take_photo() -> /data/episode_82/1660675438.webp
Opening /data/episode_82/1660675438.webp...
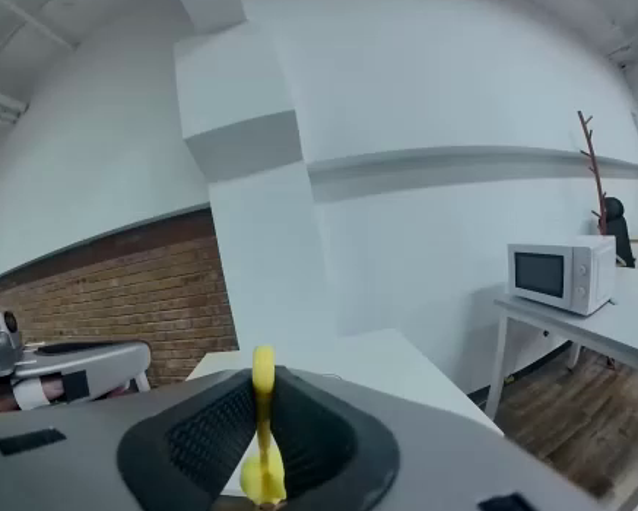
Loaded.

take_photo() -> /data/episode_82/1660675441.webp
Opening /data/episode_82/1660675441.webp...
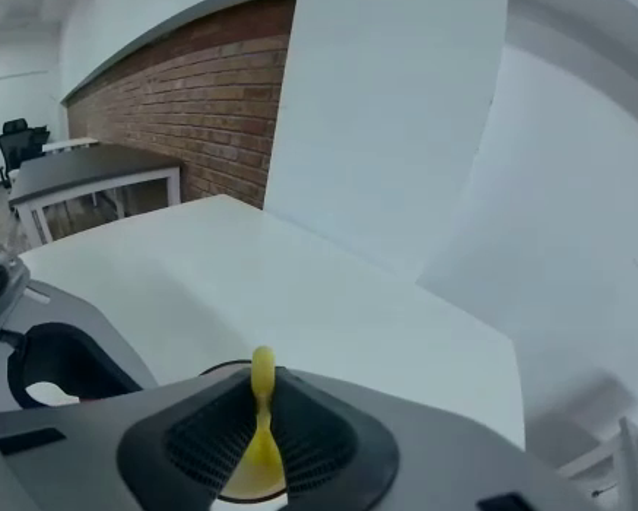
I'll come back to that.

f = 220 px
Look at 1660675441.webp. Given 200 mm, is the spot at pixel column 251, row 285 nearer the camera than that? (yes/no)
no
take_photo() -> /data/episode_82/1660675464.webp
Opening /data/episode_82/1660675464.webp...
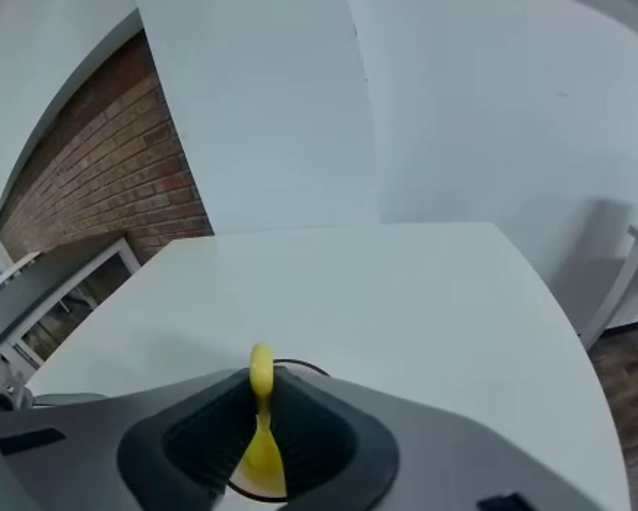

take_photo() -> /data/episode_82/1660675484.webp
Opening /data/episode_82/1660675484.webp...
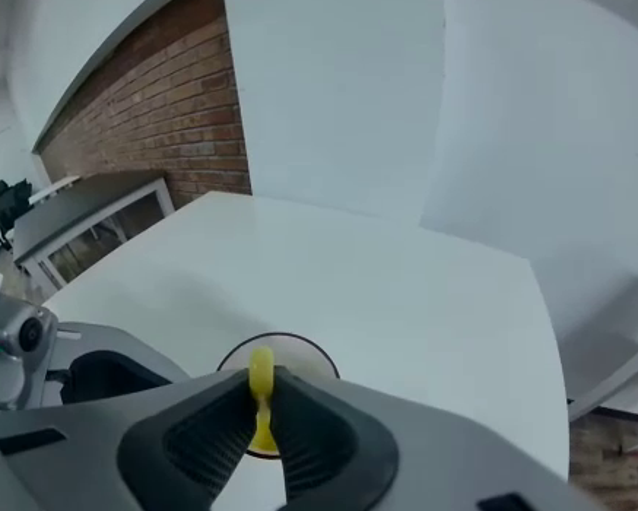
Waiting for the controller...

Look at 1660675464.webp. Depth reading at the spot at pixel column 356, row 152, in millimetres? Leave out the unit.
370
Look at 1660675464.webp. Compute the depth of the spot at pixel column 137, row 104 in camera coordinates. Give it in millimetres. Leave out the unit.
479
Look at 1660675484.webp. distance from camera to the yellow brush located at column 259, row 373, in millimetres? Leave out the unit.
85
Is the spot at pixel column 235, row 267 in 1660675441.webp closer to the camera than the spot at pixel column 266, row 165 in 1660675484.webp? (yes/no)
yes
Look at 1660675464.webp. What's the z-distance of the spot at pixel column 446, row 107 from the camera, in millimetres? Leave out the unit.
427
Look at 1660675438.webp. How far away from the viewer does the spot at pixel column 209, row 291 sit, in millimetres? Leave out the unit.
957
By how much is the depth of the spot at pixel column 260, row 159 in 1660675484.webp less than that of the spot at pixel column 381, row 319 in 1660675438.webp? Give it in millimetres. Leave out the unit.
538
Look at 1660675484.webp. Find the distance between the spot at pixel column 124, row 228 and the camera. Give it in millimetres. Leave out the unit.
1438
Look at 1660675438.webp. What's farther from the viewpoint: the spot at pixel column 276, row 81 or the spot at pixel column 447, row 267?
spot at pixel column 447, row 267
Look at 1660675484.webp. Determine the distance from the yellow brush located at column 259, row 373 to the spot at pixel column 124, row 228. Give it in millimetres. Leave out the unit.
2148
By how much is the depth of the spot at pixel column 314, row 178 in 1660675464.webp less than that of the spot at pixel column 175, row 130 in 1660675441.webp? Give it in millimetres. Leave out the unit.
447
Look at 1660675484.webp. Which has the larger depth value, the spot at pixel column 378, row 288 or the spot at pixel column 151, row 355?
spot at pixel column 378, row 288
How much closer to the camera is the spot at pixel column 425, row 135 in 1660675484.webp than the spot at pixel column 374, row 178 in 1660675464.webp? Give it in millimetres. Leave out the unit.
64
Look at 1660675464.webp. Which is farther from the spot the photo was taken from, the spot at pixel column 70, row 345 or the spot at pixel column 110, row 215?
spot at pixel column 110, row 215
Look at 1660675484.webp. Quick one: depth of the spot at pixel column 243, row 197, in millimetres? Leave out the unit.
528
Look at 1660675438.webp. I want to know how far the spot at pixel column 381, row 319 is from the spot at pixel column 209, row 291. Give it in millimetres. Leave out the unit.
822
